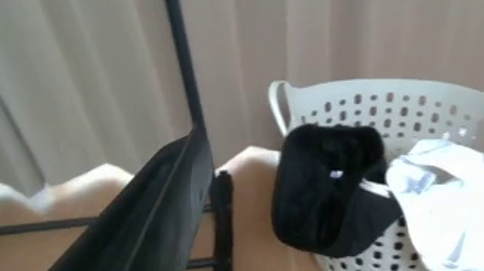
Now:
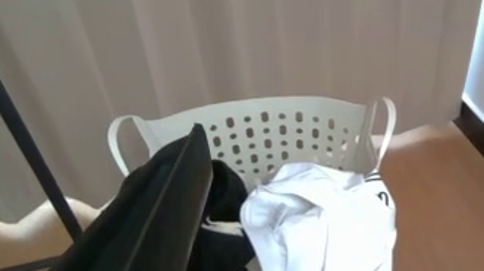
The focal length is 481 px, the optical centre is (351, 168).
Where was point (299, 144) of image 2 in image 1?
[417, 126]
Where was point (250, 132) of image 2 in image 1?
[373, 110]
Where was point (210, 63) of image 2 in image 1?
[338, 44]
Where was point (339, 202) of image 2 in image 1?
[481, 177]
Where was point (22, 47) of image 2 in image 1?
[184, 13]
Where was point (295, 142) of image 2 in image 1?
[413, 125]
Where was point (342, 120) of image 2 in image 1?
[465, 107]
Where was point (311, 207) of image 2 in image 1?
[451, 179]
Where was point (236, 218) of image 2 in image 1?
[384, 182]
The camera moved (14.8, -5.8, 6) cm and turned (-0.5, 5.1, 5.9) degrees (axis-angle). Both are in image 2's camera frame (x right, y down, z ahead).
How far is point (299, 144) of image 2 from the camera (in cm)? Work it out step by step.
Same point in image 1: (417, 126)
Lens distortion: small
Without the rotation = (417, 126) rotated by (0.5, -5.1, -5.9) degrees = (369, 118)
Shift in x = 369 − 299 = 70 px
Pixels from centre = 369 − 351 = 18 px
Depth = (focal length × move right − pixels from centre × move ahead) / shift = (481 × 14.8 − 18 × 6) / 70 = (7118.8 − 108) / 70 = 7010.8 / 70 = 100.2 cm
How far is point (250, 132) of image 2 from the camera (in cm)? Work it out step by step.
Same point in image 1: (373, 110)
Lens distortion: small
Without the rotation = (373, 110) rotated by (0.5, -5.1, -5.9) degrees = (324, 106)
Shift in x = 324 − 250 = 74 px
Pixels from centre = 324 − 351 = -27 px
Depth = (focal length × move right − pixels from centre × move ahead) / shift = (481 × 14.8 − (-27) × 6) / 74 = (7118.8 − (-162)) / 74 = 7280.8 / 74 = 98.4 cm
